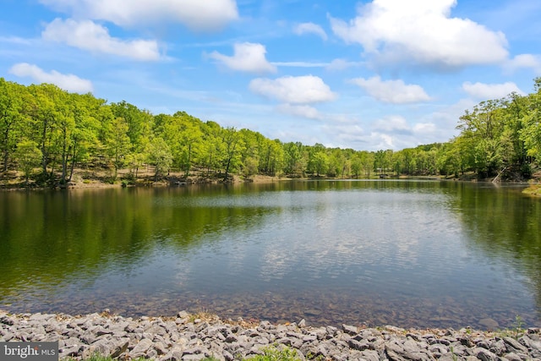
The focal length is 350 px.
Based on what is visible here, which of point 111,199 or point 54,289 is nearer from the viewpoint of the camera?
point 54,289

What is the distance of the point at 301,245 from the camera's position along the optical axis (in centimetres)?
2880

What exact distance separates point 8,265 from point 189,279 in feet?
39.3

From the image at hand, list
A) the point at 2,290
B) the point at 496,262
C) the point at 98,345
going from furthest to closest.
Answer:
1. the point at 496,262
2. the point at 2,290
3. the point at 98,345

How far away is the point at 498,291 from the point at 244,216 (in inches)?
1207

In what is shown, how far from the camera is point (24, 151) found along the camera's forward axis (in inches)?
2960

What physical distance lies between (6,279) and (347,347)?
19485 millimetres

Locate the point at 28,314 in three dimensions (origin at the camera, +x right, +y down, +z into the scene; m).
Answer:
(-10.37, 5.72, 15.00)

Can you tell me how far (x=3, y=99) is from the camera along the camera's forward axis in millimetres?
78125

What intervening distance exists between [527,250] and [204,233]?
86.4ft

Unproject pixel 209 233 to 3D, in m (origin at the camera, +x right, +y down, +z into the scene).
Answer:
(-5.85, 5.09, 33.47)

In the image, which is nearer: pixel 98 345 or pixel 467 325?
pixel 98 345

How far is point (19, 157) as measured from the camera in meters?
75.9

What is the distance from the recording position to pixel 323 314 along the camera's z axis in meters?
15.7

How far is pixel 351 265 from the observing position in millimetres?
23000

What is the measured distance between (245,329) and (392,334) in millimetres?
5557

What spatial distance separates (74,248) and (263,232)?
16.0 m

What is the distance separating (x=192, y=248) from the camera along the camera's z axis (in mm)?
27906

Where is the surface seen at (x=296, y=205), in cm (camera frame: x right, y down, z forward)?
(417, 411, 5672)

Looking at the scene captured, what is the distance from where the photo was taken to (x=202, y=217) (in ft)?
142

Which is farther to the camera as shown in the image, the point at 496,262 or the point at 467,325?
the point at 496,262

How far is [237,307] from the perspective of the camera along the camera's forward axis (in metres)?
16.5

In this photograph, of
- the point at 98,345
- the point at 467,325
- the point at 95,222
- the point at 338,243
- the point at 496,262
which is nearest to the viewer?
the point at 98,345
